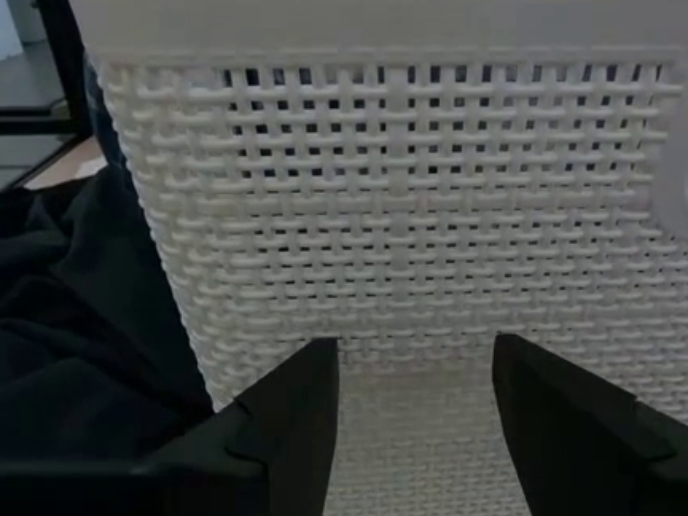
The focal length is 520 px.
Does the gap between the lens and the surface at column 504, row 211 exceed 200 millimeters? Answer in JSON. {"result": false}
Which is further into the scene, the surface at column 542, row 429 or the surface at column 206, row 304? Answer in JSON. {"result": "surface at column 206, row 304"}
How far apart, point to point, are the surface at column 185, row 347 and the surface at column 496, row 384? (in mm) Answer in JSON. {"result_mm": 177}
